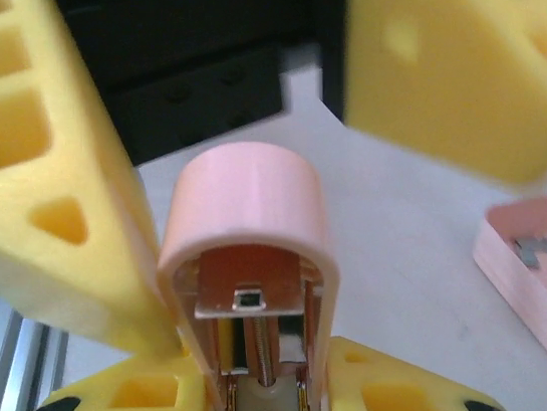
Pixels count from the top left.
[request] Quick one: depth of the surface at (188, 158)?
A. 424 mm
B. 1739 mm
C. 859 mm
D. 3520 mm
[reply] A
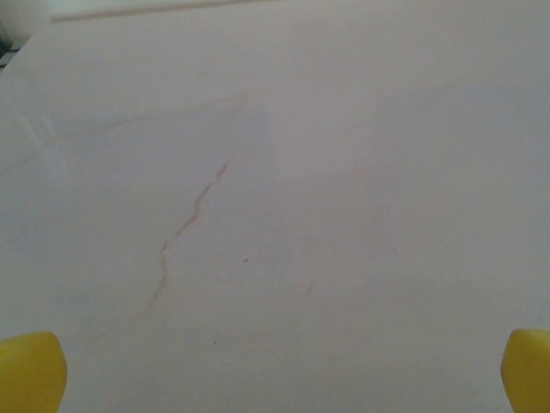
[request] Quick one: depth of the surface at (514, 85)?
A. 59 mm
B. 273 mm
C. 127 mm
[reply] B
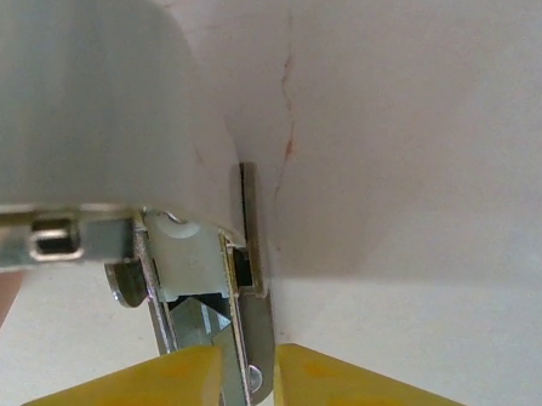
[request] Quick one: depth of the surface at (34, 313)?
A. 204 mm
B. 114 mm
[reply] B
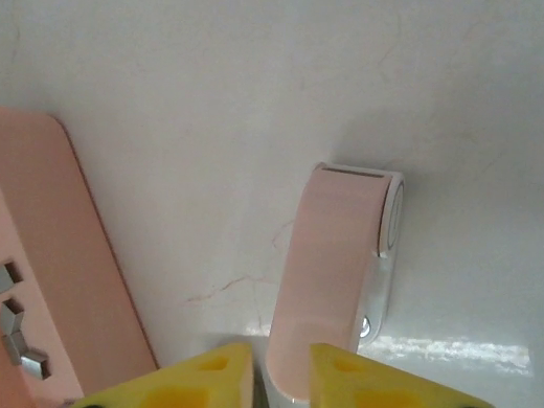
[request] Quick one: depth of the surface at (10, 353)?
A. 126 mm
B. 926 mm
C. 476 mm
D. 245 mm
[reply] D
